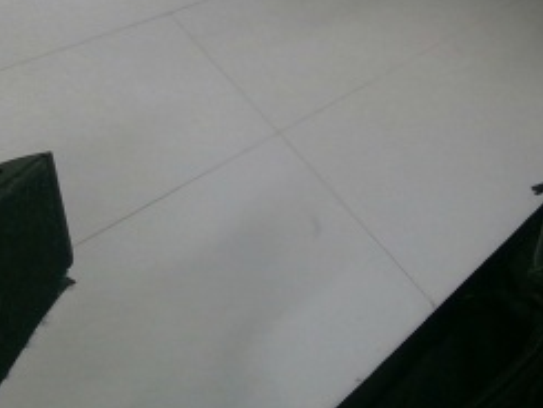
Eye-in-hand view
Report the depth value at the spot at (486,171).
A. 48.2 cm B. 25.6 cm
B
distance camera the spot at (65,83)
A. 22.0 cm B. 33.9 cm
A
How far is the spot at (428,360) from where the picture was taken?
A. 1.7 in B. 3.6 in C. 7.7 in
C
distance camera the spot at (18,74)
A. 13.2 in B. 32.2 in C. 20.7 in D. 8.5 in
D
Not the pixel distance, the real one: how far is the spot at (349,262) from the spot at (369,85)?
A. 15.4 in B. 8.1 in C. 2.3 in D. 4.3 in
D
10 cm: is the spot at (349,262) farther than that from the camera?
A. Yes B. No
A
